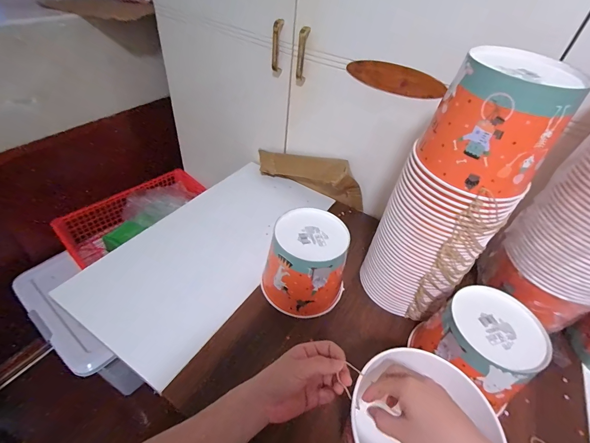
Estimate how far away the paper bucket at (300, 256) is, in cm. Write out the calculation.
Endpoints: (305, 207), (305, 318)
Real size ≈ 20.1 cm
Size in the image = 318 − 207 = 111 px
Focal length ≈ 310 px
Distance from the camera = focal length × real size ÷ size in the image = 310 × 20.1 ÷ 111 = 56.1 cm
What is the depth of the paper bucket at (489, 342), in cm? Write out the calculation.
Endpoints: (442, 309), (533, 378)
Real size ≈ 17.5 cm
Size in the image = √((533 − 442)² + (378 − 309)²) = 114 px
Distance from the camera = focal length × real size ÷ size in the image = 310 × 17.5 ÷ 114 = 47.6 cm
